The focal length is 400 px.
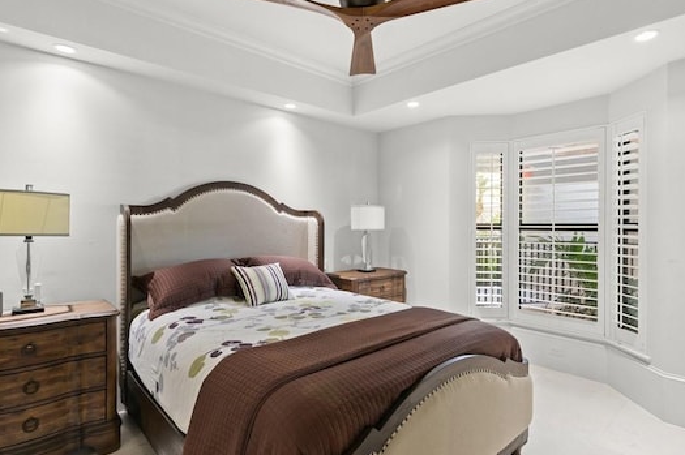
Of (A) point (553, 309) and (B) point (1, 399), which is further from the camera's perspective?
(A) point (553, 309)

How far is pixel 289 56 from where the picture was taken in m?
3.59

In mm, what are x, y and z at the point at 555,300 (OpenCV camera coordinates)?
(1999, 687, 3745)

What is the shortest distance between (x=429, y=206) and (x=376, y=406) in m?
3.14

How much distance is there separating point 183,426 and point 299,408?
0.81 meters

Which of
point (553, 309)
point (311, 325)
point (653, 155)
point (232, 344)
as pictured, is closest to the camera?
point (232, 344)

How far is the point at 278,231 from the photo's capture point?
3.85m

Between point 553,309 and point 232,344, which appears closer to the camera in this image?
point 232,344

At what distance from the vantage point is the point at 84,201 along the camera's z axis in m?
2.86

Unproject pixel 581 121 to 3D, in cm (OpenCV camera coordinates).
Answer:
(214, -94, 358)

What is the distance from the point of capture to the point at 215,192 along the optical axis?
11.3ft

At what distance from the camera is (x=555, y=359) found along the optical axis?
12.2 ft

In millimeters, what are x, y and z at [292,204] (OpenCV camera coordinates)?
(-498, -236, 4095)

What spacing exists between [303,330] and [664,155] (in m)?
2.75

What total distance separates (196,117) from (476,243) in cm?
293

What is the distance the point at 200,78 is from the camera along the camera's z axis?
318 centimetres

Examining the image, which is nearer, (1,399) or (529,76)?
(1,399)

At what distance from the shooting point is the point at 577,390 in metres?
3.25

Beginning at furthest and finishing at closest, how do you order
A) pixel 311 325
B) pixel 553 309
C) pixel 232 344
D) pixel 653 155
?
pixel 553 309, pixel 653 155, pixel 311 325, pixel 232 344

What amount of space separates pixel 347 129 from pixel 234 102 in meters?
1.42

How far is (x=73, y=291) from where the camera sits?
2.81 meters

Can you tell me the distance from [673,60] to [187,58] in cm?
343

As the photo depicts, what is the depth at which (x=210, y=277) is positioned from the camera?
9.66 ft
